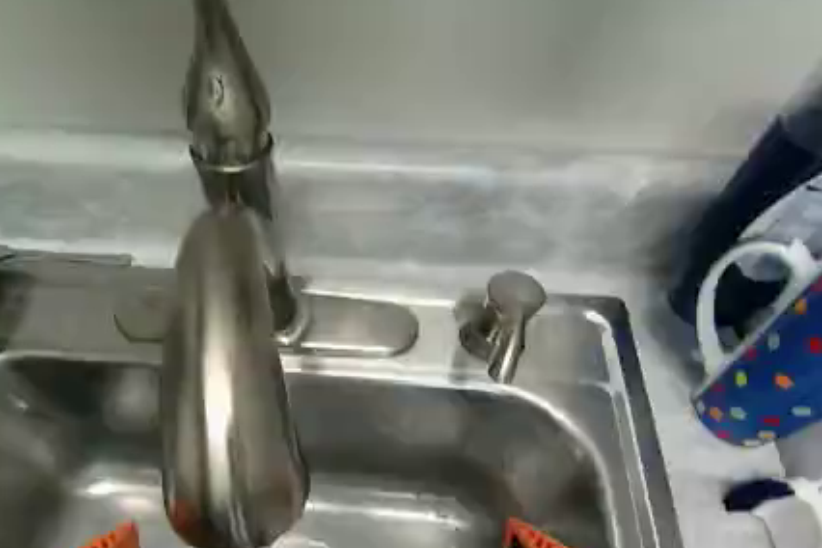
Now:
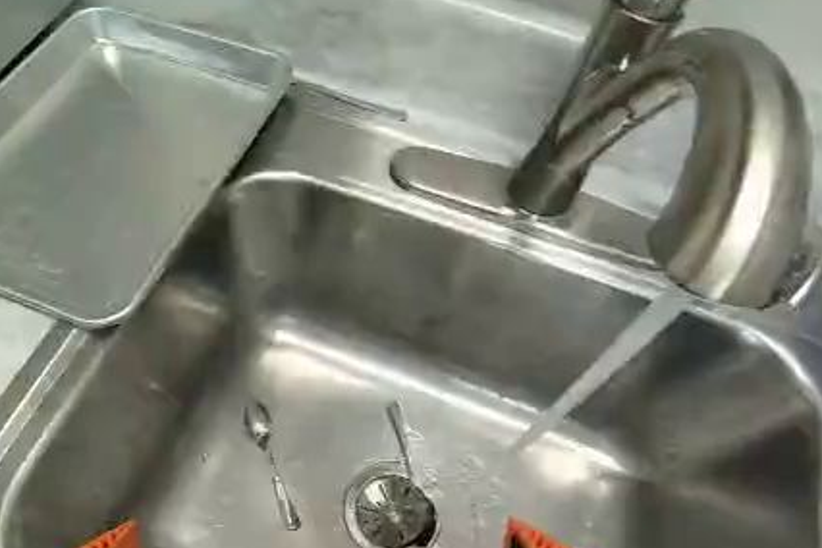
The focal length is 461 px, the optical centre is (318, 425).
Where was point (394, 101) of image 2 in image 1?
[115, 247]
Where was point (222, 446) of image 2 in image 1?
out of view
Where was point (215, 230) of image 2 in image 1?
out of view
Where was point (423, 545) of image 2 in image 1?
out of view
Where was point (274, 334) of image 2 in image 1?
[91, 488]
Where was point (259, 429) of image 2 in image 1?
out of view
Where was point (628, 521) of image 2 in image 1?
out of view
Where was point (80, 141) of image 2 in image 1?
out of view
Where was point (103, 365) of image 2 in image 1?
out of view
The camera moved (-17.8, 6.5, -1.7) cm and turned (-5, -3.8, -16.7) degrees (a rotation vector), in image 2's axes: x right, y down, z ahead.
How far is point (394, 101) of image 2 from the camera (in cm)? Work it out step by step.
Match in image 1: (115, 247)
Lens distortion: small
With the camera's turn undone = (115, 247) rotated by (5, 3.8, 16.7) degrees = (208, 156)
Parallax in x = 208 - 394 = -186 px
Pixels from centre = 208 - 318 = -110 px
Depth = (focal length * move right - pixels from centre * move ahead) / parallax = (461 * (-17.8) - (-110) * (-1.7)) / (-186) = (-8205.8 - 187) / (-186) = -8392.8 / (-186) = 45.1 cm
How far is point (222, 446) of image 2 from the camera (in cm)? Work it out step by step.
Match in image 1: out of view, so can't triangulate
Depth ~ 54.3 cm
